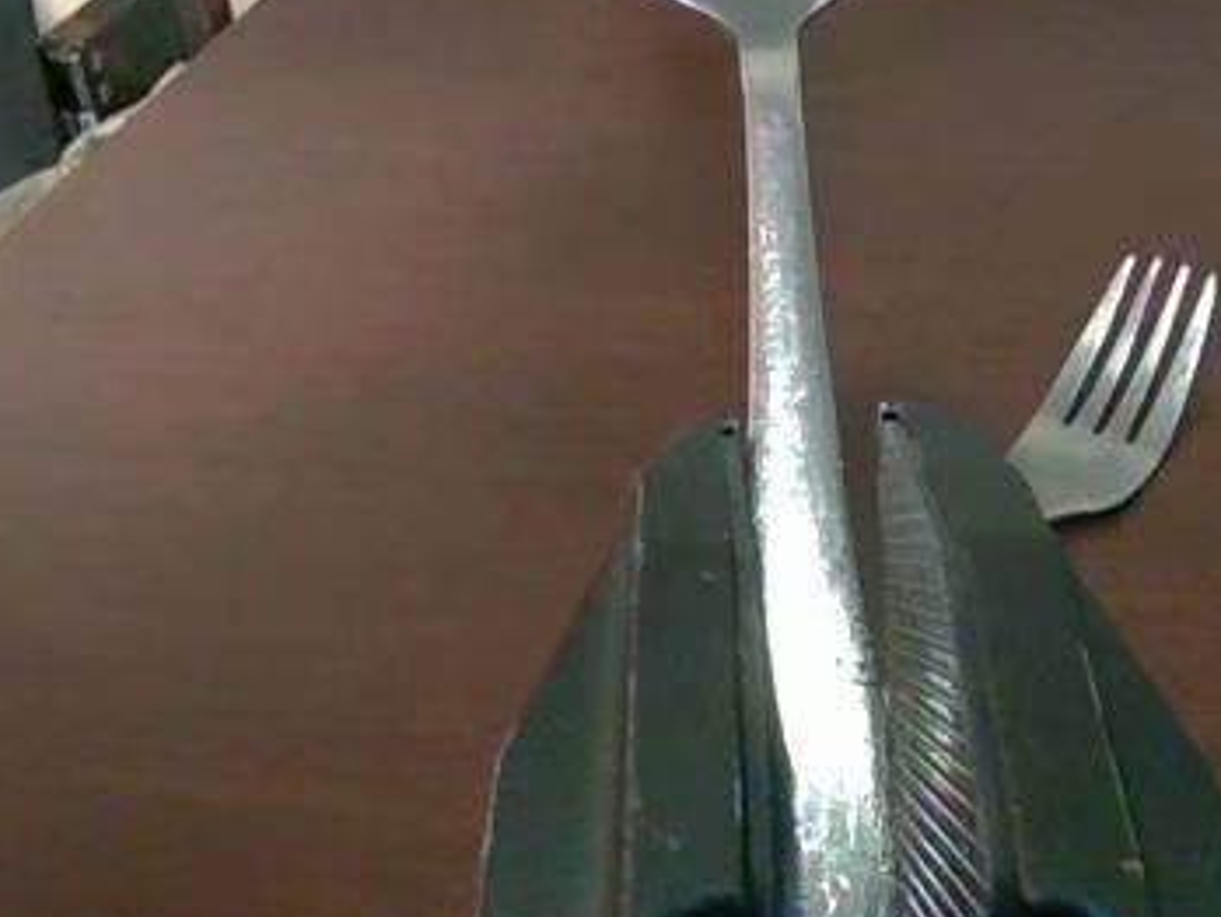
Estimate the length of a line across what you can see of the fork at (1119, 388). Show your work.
Real size ≈ 2.3 cm
Endpoints: (1067, 357), (1181, 425)
Size in the image = √((1181 − 1067)² + (425 − 357)²) = 133 px
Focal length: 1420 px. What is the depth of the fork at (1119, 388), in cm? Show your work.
Depth = focal length × real size / size in the image = 1420 × 2.3 / 133 = 24.6 cm
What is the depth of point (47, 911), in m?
0.206
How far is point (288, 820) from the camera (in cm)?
20.9
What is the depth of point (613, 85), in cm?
39.1
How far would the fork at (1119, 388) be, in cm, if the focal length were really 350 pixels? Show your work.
Depth = focal length × real size / size in the image = 350 × 2.3 / 133 = 6.1 cm
